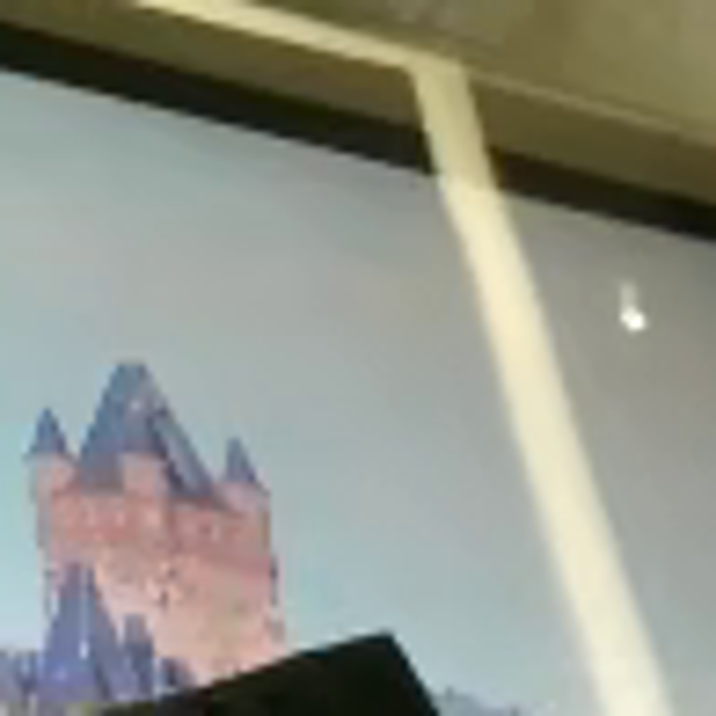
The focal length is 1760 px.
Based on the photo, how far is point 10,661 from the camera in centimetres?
61.5

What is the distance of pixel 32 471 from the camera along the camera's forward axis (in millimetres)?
683

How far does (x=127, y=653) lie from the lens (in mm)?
640

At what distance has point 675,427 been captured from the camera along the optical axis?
2.919 ft

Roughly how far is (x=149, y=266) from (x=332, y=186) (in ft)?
0.464

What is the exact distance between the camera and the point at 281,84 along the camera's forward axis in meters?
0.951

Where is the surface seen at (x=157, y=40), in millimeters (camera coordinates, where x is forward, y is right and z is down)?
(930, -106, -168)

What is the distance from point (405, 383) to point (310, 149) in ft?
0.530

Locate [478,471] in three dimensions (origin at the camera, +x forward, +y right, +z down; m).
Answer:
(0.800, 0.054, 0.051)

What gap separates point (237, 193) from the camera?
34.11 inches

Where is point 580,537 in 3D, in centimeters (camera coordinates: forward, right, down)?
(79.5, 9.9, 8.0)

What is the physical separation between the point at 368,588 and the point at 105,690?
0.137 metres

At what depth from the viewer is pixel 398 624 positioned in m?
0.710

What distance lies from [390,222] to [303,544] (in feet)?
0.781

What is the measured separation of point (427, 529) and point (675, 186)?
376mm

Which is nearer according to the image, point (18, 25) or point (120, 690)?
point (120, 690)

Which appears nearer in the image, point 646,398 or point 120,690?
point 120,690

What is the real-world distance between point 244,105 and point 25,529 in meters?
0.334

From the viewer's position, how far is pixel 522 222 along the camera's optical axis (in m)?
0.960

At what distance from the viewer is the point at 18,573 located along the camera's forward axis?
25.38 inches
